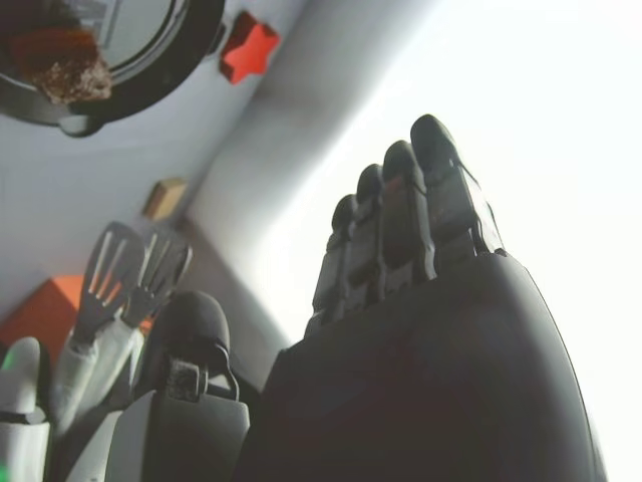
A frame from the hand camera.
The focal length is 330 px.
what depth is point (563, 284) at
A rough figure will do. 38cm
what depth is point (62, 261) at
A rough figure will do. 36cm
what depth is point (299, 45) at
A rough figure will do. 34cm
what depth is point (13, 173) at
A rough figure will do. 23cm
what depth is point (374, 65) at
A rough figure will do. 33cm
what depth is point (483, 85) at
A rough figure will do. 32cm
